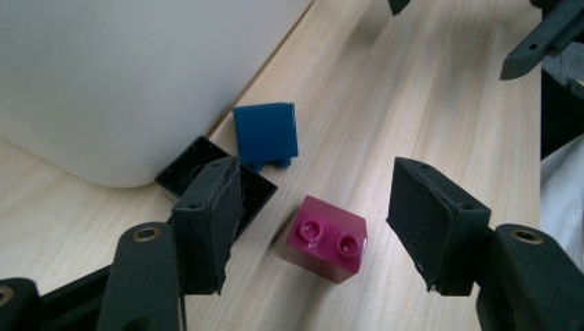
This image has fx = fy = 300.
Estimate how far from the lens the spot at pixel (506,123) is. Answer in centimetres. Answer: 20.7 centimetres
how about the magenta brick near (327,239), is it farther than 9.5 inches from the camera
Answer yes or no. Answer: no
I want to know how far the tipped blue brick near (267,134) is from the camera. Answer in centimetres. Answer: 15.6 centimetres
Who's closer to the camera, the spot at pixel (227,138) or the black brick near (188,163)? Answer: the black brick near (188,163)
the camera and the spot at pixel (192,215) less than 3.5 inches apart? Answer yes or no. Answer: yes
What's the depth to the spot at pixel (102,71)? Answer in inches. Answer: 3.4 inches
